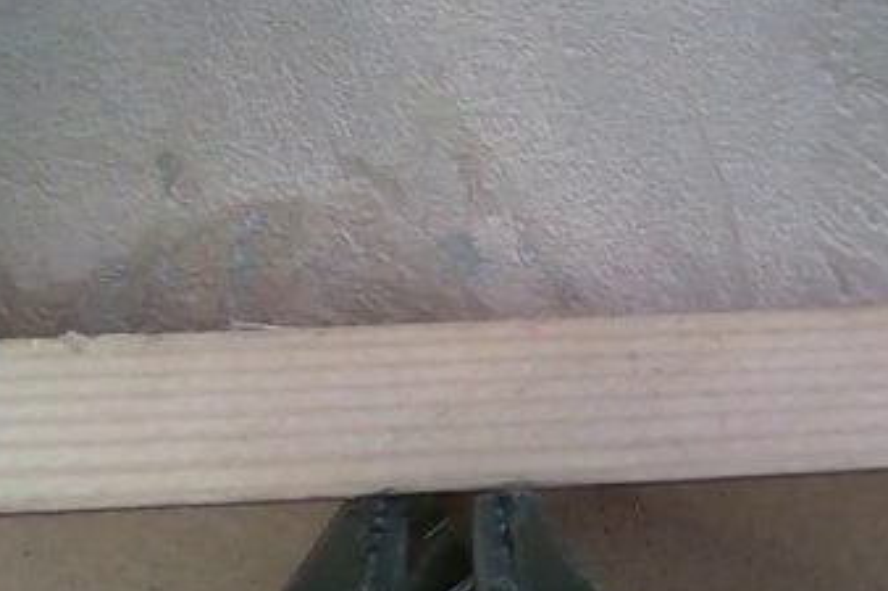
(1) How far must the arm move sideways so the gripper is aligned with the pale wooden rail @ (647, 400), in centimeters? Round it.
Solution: 2 to the right
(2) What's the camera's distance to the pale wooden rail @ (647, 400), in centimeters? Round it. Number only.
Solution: 9
